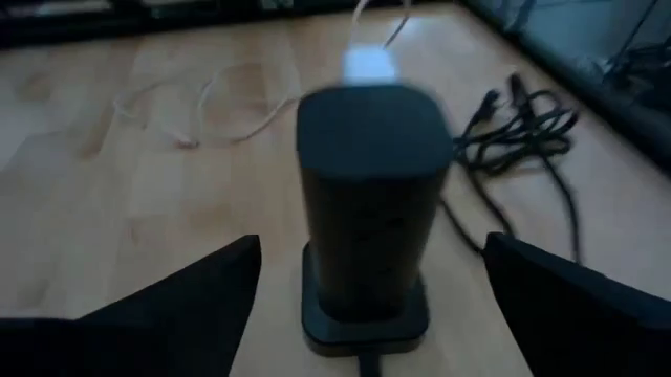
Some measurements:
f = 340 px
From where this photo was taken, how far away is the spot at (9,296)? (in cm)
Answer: 23.9 cm.
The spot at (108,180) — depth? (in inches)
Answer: 12.4 in.
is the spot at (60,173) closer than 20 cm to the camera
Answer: Nope.
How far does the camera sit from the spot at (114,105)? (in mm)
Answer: 395 mm.
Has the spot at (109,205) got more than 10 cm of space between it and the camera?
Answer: Yep.
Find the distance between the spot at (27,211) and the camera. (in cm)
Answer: 29.1 cm.
